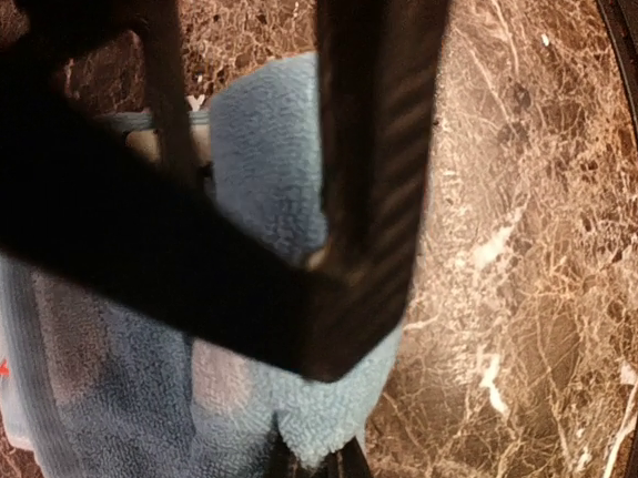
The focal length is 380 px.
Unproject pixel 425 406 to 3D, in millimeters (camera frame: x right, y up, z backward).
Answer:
(37, -57, -118)

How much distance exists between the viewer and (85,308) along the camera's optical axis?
0.102 m

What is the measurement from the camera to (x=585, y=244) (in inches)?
4.73

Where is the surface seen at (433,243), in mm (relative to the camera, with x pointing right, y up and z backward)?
(37, -1, -120)

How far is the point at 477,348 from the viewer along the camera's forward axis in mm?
119

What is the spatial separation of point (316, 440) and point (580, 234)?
0.387 feet

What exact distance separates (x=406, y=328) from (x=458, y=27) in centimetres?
11.1

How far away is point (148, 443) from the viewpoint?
0.099 meters

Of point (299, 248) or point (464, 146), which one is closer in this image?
point (299, 248)

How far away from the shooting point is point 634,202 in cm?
12.1

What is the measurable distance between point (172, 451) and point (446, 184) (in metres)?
0.122

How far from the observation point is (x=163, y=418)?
0.100m

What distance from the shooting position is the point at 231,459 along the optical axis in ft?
0.274

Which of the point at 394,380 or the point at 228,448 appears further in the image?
the point at 394,380

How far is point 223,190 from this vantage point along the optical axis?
0.277ft

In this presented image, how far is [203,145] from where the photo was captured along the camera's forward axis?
11.4cm

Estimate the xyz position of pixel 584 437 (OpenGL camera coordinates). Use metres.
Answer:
(0.112, -0.083, -0.119)

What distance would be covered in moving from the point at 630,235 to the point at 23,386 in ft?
0.755

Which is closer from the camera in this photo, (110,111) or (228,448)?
(228,448)

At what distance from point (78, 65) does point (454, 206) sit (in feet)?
0.498

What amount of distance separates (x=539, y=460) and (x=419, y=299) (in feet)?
0.296
